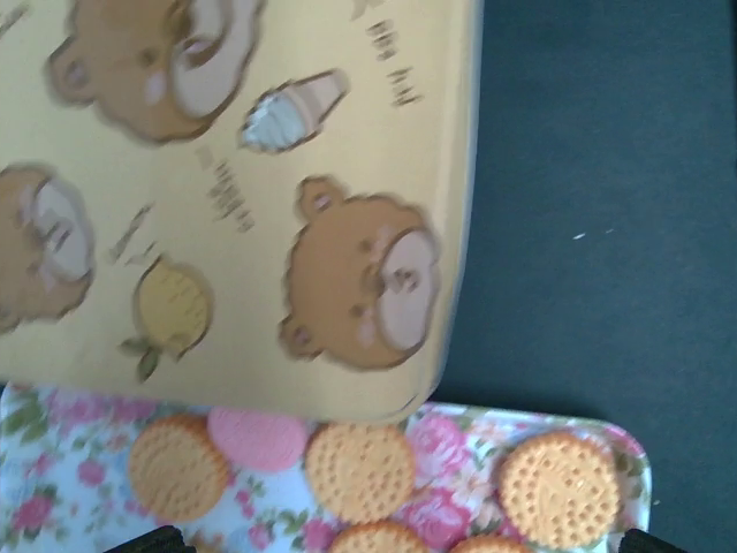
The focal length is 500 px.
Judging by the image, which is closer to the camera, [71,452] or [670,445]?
[670,445]

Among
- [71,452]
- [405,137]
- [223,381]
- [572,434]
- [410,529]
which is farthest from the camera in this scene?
[71,452]

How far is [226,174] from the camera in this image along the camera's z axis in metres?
0.172

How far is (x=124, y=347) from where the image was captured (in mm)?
187

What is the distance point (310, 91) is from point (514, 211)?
0.099m

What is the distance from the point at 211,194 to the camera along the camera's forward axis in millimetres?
174

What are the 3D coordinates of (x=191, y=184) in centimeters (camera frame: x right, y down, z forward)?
(-6.0, -3.1, 17.5)

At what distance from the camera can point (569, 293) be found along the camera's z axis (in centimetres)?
20.8

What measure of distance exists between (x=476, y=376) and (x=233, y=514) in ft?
0.436

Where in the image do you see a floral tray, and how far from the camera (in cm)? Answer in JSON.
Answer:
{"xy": [47, 461], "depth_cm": 26.0}

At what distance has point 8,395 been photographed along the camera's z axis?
0.252m

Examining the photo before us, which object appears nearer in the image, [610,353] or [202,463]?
[610,353]

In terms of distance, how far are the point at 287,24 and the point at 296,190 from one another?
0.174 ft

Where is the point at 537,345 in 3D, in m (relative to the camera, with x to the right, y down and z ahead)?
(0.073, 0.030, 0.212)

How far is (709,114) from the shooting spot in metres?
0.193

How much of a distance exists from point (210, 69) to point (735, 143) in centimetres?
20.2

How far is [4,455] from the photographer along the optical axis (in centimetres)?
25.2

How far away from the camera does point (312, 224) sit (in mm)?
166
